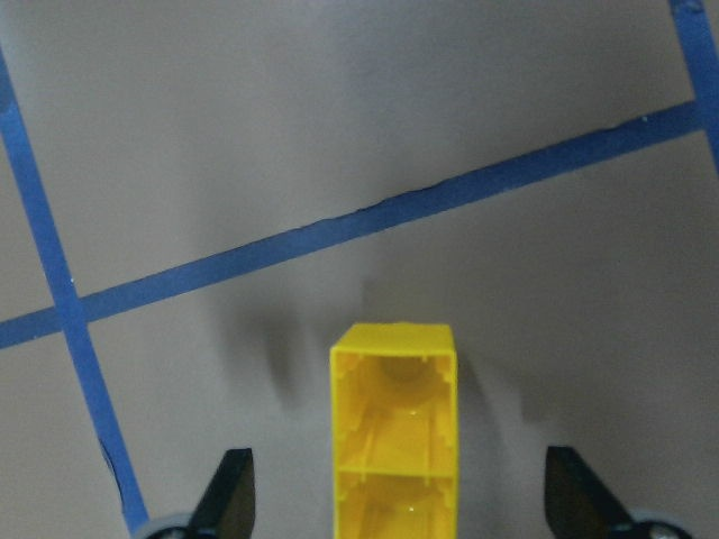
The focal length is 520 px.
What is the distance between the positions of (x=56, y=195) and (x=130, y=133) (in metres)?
0.04

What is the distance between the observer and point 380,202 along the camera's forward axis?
0.593ft

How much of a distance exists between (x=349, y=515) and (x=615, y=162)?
0.14 meters

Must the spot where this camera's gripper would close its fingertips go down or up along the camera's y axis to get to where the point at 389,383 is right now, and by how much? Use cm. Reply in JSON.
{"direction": "up", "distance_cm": 1.9}

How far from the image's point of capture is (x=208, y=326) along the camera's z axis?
0.628ft

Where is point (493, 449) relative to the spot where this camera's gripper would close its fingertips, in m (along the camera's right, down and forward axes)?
(0.034, 0.005, 0.023)

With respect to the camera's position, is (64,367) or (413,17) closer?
(413,17)

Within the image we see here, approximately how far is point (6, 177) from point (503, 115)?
0.604 feet

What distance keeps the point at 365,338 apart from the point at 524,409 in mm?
65

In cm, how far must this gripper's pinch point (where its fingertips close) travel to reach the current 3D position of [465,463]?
3.6

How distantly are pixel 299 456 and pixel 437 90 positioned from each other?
13.9 cm

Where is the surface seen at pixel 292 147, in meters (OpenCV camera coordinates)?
(-0.025, -0.044, 0.183)

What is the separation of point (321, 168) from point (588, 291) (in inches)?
3.93

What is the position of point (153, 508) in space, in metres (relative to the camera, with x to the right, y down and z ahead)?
(-0.080, 0.091, 0.199)

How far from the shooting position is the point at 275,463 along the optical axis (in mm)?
193

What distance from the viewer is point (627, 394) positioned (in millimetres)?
176

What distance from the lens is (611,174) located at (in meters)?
0.17

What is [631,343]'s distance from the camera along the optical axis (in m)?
0.17

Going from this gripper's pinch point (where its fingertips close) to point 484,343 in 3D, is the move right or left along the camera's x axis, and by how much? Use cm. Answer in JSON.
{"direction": "right", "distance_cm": 3.0}

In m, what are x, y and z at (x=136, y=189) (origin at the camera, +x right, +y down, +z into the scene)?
(-0.083, -0.030, 0.191)

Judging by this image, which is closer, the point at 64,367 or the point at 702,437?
the point at 702,437

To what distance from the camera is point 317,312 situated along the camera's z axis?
0.19 meters

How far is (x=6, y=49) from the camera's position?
193 millimetres

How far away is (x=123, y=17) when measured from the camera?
187mm

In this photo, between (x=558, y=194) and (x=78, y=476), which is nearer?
(x=558, y=194)
